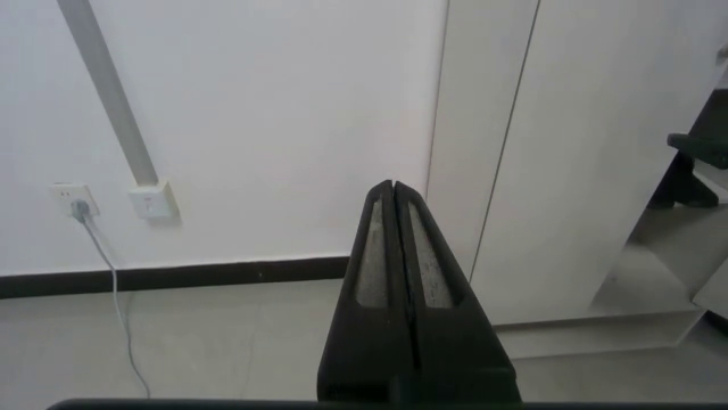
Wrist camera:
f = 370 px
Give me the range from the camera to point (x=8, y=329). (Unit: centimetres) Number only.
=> 63.4
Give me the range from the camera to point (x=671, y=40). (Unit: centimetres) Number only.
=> 32.1
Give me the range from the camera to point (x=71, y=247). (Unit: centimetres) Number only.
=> 62.6
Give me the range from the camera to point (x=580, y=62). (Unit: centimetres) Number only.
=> 32.2
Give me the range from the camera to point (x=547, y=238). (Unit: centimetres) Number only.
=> 45.3
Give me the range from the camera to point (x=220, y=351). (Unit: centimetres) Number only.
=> 61.8
